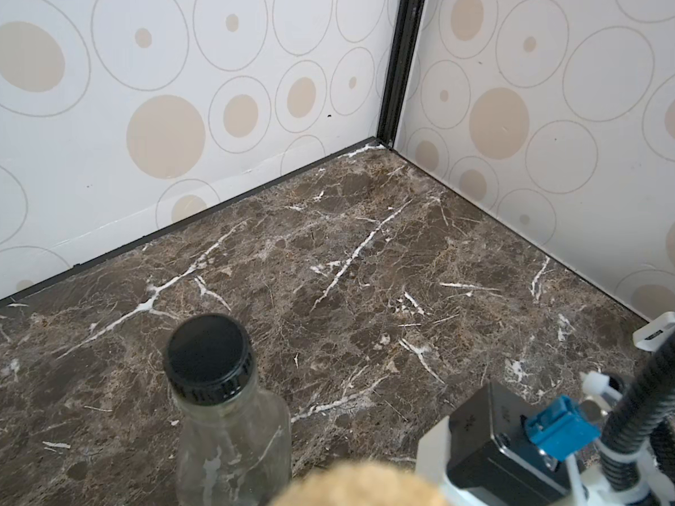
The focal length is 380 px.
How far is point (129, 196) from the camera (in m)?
0.513
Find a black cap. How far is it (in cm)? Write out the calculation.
Pixel: (209, 365)
Edges: (197, 316), (218, 402)
Apparent size = √((218 - 197)² + (402 - 316)²) = 89 px
Real size ≈ 2.9 cm
Distance = focal length × real size / apparent size = 380 × 2.9 / 89 = 12.4 cm
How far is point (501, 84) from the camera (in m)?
0.596
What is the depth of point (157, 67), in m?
0.447
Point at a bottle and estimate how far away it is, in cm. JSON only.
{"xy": [236, 431], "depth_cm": 14.9}
